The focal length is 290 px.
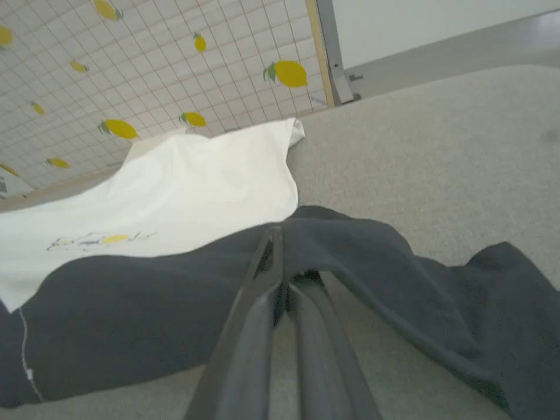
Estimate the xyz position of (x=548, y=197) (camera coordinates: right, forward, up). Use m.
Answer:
(0.205, 0.218, 0.010)

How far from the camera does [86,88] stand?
2.758 feet

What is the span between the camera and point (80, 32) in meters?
0.717

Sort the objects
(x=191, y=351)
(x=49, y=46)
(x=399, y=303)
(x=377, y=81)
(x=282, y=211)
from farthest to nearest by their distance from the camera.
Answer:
(x=377, y=81) > (x=49, y=46) > (x=282, y=211) > (x=399, y=303) > (x=191, y=351)

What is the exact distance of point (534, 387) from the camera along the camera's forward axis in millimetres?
143

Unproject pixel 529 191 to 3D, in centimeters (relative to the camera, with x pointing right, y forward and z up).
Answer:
(19.6, 22.5, 1.4)

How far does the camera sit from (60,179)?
3.730ft

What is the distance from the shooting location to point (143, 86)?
840 mm

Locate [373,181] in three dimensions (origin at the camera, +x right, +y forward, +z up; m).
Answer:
(0.090, 0.279, 0.027)

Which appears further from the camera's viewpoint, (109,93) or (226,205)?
(109,93)

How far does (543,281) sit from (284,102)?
81.6 cm

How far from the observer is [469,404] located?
6.18 inches

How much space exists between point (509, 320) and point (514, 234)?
0.073m

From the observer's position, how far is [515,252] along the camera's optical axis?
0.638ft

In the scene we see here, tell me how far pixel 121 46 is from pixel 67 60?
172 millimetres

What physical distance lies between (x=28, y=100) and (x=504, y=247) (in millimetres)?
1222

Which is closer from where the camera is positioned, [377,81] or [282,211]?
[282,211]

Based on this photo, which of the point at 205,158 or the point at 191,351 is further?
the point at 205,158

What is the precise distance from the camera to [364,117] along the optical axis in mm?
353

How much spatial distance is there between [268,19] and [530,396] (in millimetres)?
817

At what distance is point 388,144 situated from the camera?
1.001 feet

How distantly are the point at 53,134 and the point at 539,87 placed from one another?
1.270m

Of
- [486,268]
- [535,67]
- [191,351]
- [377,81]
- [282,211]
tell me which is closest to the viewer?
[191,351]
